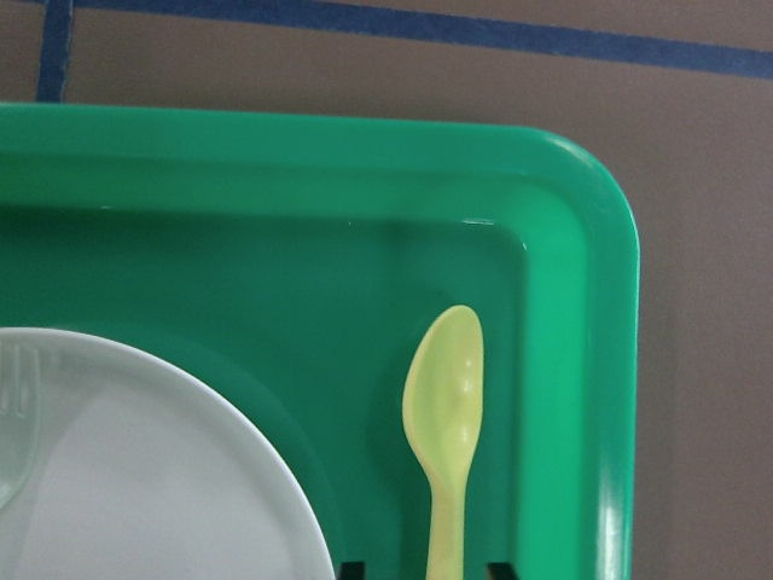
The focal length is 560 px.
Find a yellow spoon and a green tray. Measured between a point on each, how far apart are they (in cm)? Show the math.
Yellow spoon: pixel (443, 383), depth ≈ 17.4 cm
Green tray: pixel (280, 254), depth ≈ 18.8 cm
Offset across the image ≈ 6.7 cm
Depth offset = 18.8 − 17.4 = 1.4 cm
Distance = √(offset across the image² + depth offset²) = √(6.7² + 1.4²) = 6.8 cm
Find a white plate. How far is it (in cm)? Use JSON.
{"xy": [153, 482], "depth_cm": 17.8}
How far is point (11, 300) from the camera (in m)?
0.183
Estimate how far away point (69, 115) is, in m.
0.153
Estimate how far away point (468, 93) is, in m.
0.194
